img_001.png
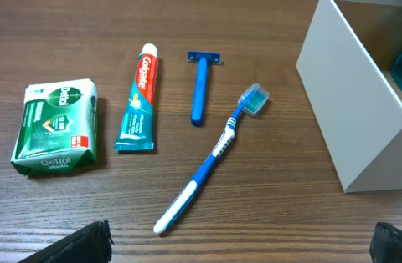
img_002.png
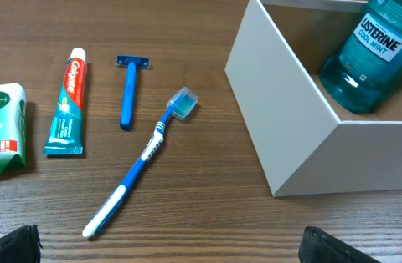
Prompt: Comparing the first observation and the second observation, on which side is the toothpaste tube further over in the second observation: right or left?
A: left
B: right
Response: A

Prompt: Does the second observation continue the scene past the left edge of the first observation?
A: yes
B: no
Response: B

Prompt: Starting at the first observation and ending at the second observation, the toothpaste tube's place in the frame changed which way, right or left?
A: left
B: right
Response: A

